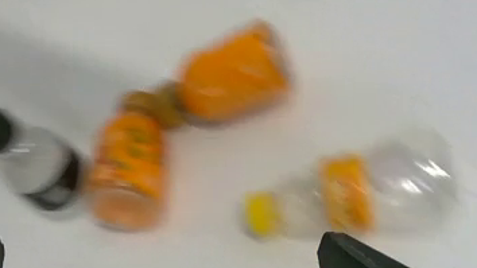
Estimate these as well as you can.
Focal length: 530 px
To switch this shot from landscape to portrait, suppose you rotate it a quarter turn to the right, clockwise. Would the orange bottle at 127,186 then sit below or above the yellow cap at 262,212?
above
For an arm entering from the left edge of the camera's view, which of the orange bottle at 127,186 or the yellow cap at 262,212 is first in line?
the orange bottle
